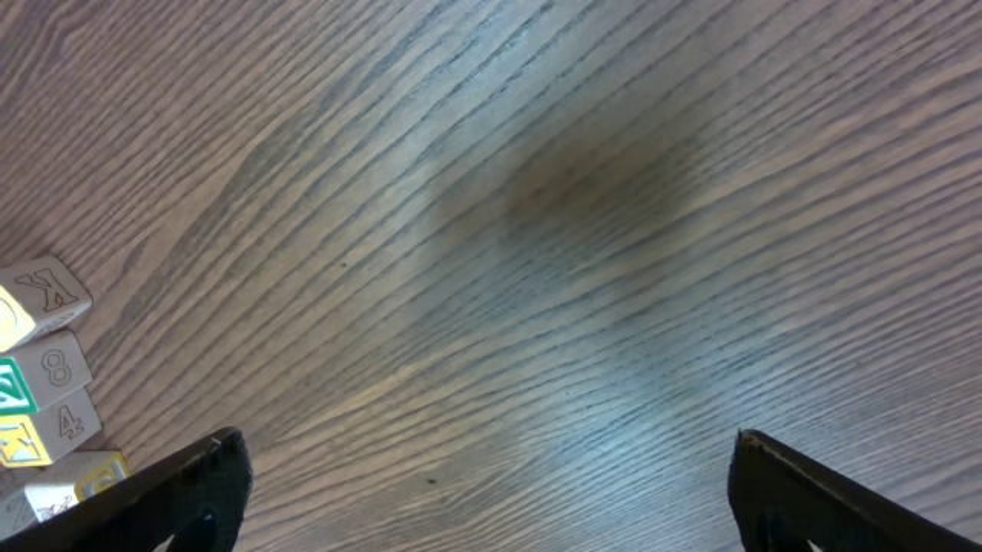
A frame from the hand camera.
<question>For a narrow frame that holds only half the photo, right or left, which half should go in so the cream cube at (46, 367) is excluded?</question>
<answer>right</answer>
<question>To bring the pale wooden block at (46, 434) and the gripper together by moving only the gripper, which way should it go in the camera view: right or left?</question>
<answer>left</answer>
